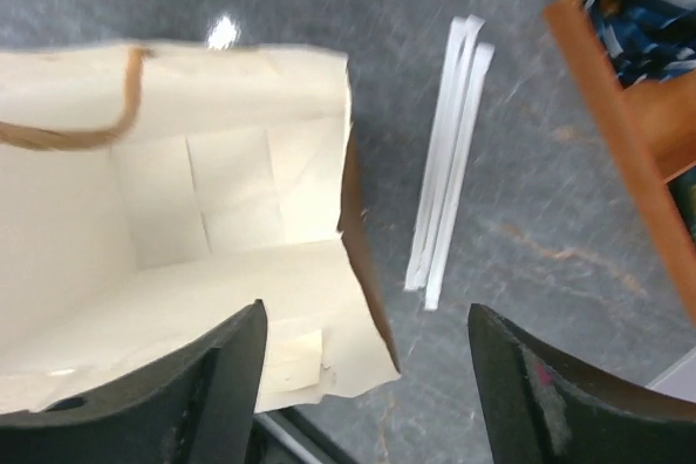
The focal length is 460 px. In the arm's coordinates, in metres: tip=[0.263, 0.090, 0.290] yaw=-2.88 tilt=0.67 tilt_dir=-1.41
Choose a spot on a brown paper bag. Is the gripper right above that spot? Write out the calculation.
Brown paper bag: pixel (149, 223)
Going straight down, the gripper lands at: (346, 214)
Error right in the picture ≈ -0.177 m
Error up in the picture ≈ -0.005 m
Picture right, in the arm's axes = (cos(yaw), sin(yaw)) = (cos(-2.88), sin(-2.88)) = (-0.966, -0.259)
Picture up, in the arm's axes = (-sin(yaw), cos(yaw)) = (0.259, -0.966)
Move = error right × picture right + error up × picture up = -0.177 × (-0.966, -0.259) + (-0.005) × (0.259, -0.966) = (0.170, 0.051) m
Goal = tip + move = (0.263, 0.090) + (0.170, 0.051) = (0.433, 0.141) m
Length of the move = √(0.170² + 0.051²) = 0.177 m
Lined up (within 0.02 m)? 0.177 ≥ 0.02, so no
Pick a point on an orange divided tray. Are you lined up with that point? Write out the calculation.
Orange divided tray: pixel (660, 129)
Going straight down, the gripper lands at: (346, 214)
Error right in the picture ≈ 0.286 m
Error up in the picture ≈ 0.075 m
Picture right, in the arm's axes = (cos(yaw), sin(yaw)) = (cos(-2.88), sin(-2.88)) = (-0.966, -0.259)
Picture up, in the arm's axes = (-sin(yaw), cos(yaw)) = (0.259, -0.966)
Move = error right × picture right + error up × picture up = 0.286 × (-0.966, -0.259) + 0.075 × (0.259, -0.966) = (-0.257, -0.147) m
Goal = tip + move = (0.263, 0.090) + (-0.257, -0.147) = (0.006, -0.057) m
Length of the move = √((-0.257)² + (-0.147)²) = 0.296 m
Lined up (within 0.02 m)? 0.296 ≥ 0.02, so no
